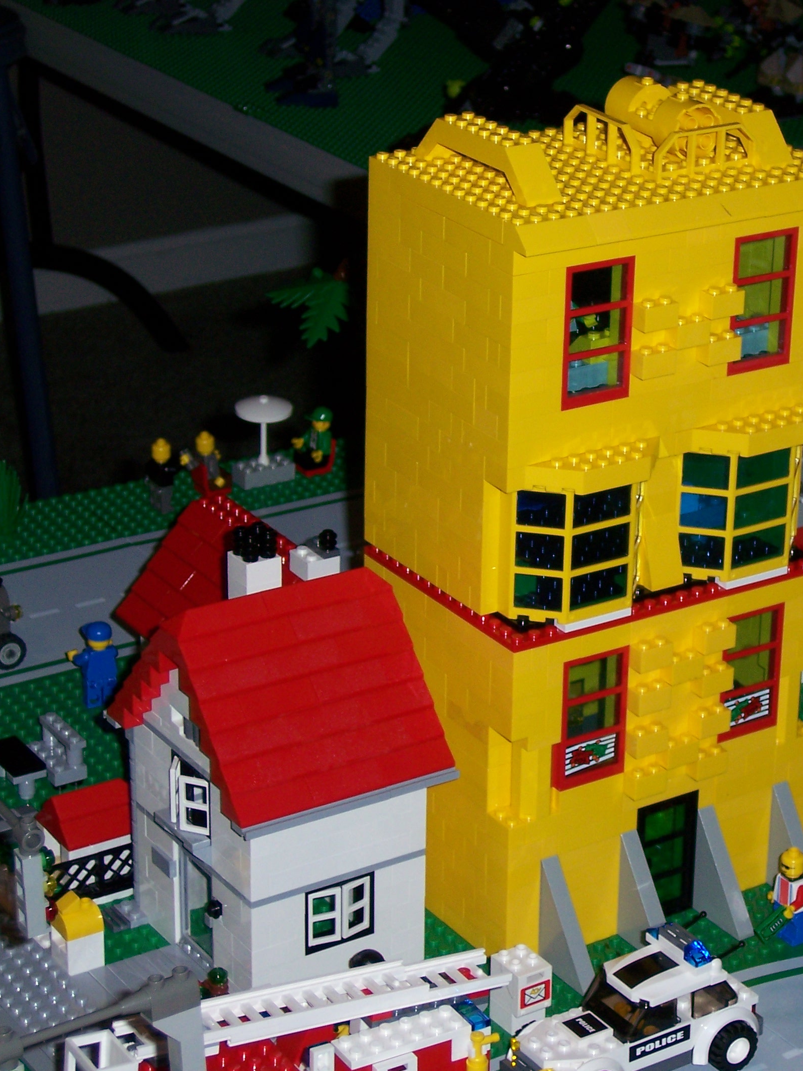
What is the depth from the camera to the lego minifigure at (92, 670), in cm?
137.5
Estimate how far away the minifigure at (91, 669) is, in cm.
137.5
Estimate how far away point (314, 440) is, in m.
1.642
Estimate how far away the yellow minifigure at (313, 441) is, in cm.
165.2
